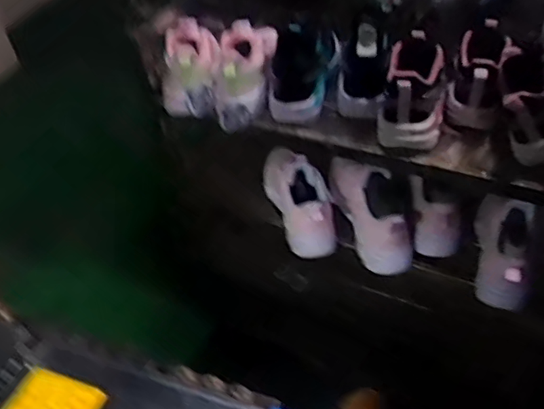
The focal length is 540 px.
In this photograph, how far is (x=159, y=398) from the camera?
51.0 cm

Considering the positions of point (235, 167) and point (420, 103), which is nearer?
point (420, 103)

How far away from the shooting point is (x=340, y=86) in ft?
2.595

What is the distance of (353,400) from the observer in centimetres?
128.0

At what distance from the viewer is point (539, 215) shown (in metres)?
0.745

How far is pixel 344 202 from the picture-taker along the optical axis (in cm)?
93.5

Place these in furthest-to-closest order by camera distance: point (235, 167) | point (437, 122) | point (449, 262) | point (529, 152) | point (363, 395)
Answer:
point (363, 395) > point (235, 167) > point (449, 262) > point (437, 122) > point (529, 152)

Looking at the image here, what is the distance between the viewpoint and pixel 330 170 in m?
0.956

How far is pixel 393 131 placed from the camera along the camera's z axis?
0.729 metres

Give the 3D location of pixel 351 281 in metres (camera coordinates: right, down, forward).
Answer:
(0.159, 0.154, 1.081)

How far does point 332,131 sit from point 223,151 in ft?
0.929

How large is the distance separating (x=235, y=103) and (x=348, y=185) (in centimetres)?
24.6

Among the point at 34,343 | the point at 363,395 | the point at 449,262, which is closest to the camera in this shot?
the point at 34,343

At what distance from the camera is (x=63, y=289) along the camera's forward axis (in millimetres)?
2424

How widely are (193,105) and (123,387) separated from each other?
44.2 cm

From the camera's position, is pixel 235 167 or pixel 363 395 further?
pixel 363 395

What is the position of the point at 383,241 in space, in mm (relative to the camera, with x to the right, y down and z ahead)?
(168, 56, 817)

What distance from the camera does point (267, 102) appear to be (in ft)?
2.702

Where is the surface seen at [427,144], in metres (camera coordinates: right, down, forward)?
(0.210, -0.081, 0.730)

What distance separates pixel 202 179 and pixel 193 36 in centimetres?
33.1

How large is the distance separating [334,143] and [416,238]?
223 mm

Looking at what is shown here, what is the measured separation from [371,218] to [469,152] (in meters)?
0.169
